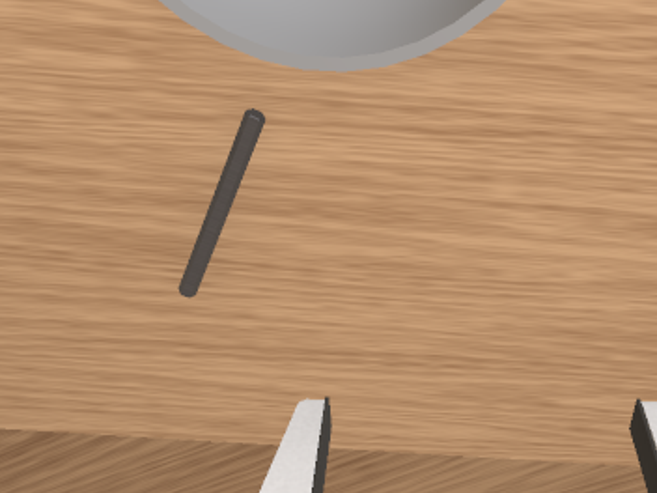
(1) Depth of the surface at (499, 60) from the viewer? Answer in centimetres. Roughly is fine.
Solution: roughly 20 cm
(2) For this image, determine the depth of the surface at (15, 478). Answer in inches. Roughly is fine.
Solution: roughly 12 in
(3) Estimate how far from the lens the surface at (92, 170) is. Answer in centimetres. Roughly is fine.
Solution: roughly 23 cm
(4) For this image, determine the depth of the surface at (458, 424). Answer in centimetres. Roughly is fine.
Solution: roughly 27 cm
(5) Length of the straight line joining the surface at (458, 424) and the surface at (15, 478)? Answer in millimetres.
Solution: roughly 177 mm
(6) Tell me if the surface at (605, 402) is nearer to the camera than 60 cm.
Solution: yes
